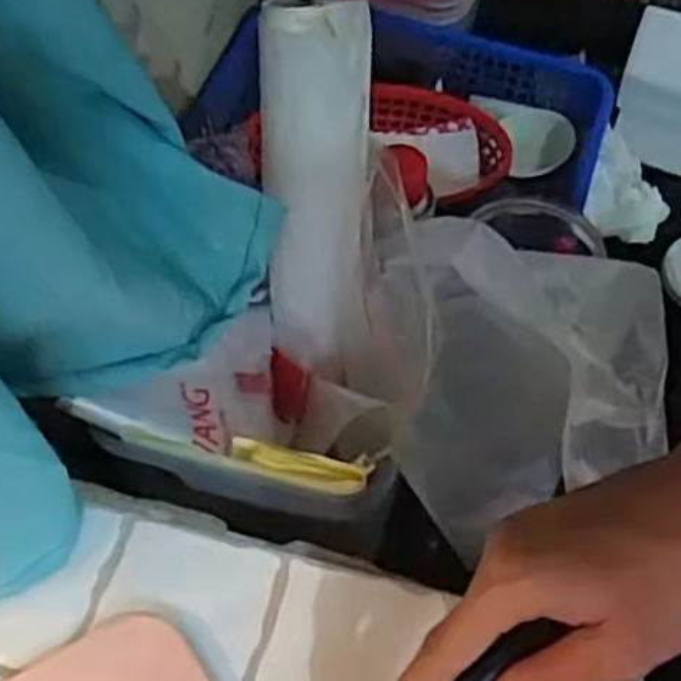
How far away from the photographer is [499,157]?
0.775 m

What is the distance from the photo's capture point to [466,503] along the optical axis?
48.4cm

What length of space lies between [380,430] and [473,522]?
6.8 centimetres

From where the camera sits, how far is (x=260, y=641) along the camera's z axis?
43.4 cm

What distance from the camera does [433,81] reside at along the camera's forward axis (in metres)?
0.831

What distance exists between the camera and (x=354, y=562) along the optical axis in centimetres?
45.8

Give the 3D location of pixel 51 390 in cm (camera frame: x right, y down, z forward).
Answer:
(-14.4, 2.4, 47.4)

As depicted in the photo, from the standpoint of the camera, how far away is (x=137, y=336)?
1.531ft

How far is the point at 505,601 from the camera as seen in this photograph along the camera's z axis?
0.338 meters

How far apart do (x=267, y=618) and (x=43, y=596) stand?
0.349 feet

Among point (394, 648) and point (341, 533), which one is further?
point (341, 533)

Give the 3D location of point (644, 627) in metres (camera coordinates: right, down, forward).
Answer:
(0.106, 0.100, 0.330)

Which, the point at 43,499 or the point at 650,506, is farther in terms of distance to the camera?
the point at 43,499

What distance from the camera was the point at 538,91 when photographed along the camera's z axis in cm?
79.2

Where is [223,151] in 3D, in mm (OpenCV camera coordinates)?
(-80, -129, 641)

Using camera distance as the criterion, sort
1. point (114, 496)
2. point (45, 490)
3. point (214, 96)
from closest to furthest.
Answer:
point (45, 490) < point (114, 496) < point (214, 96)

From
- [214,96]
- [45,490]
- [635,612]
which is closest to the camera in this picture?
[635,612]

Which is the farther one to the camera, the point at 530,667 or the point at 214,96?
the point at 214,96

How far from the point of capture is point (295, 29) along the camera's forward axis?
1.603ft

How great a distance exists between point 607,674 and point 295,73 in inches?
13.26

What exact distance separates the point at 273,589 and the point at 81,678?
0.091 meters

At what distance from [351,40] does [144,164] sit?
0.139 meters

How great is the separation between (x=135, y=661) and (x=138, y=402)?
0.141 meters
